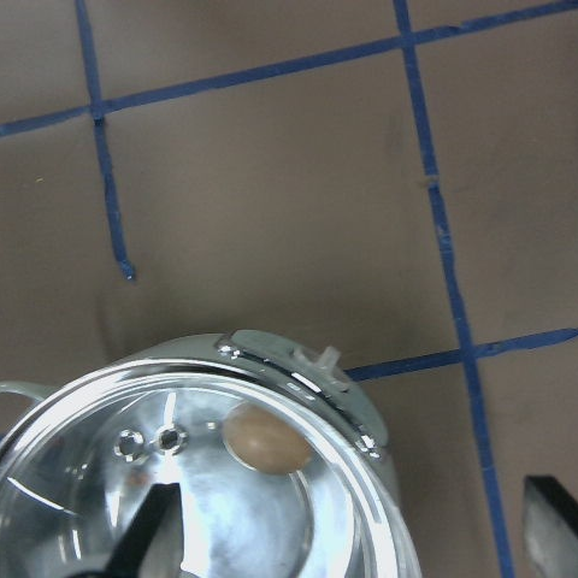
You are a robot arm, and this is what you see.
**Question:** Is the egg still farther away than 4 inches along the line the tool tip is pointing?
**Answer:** Yes

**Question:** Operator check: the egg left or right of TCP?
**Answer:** Left

